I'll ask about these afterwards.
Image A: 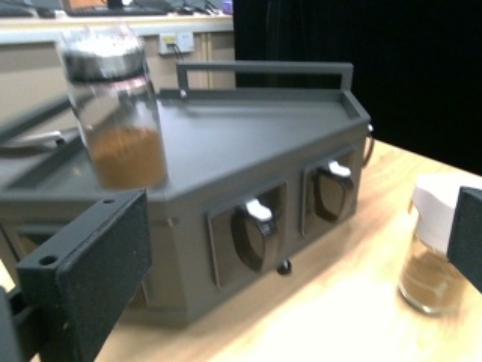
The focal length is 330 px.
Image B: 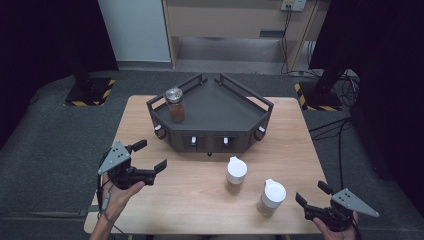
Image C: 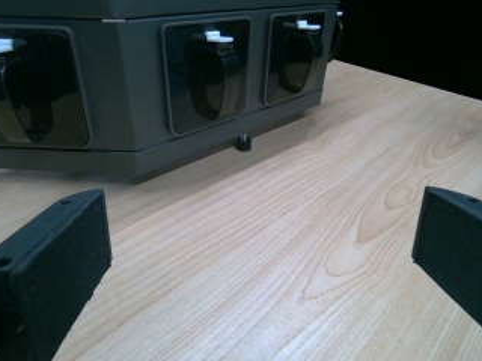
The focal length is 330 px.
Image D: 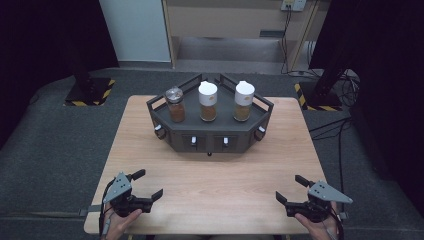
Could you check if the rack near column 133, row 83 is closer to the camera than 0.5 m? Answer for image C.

Yes

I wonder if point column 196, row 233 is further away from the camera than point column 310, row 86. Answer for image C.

No

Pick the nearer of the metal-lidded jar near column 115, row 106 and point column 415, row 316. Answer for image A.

The metal-lidded jar near column 115, row 106, by the look of it.

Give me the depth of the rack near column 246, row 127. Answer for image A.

Approximately 0.335 m.

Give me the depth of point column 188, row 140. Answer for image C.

Point column 188, row 140 sits about 0.233 m away.

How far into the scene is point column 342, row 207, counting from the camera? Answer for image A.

Approximately 0.283 m.

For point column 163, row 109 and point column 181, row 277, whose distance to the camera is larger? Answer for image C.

Point column 163, row 109, by depth.

